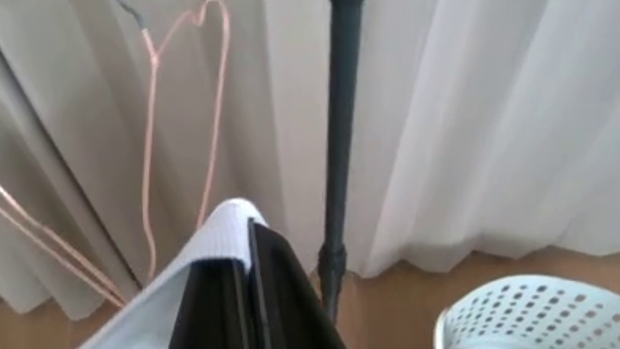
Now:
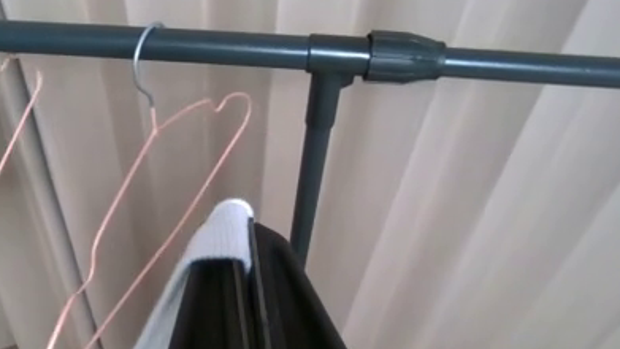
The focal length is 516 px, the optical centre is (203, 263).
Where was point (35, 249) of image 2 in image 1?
[46, 201]
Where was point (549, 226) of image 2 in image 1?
[602, 54]
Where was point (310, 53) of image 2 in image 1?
out of view
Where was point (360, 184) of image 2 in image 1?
[379, 54]
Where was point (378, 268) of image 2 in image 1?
[411, 144]
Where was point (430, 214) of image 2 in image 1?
[462, 71]
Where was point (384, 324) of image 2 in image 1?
[423, 200]
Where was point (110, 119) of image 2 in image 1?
[88, 44]
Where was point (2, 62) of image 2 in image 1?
out of view
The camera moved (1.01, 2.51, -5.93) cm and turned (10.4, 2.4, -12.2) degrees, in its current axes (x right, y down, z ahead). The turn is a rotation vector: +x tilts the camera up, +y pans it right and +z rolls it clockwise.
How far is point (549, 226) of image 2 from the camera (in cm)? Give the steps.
Same point in image 1: (602, 54)
Lens distortion: too large to triangulate
Depth: about 93.1 cm
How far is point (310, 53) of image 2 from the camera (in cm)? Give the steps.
Same point in image 1: out of view, so can't triangulate
Depth: about 34.0 cm
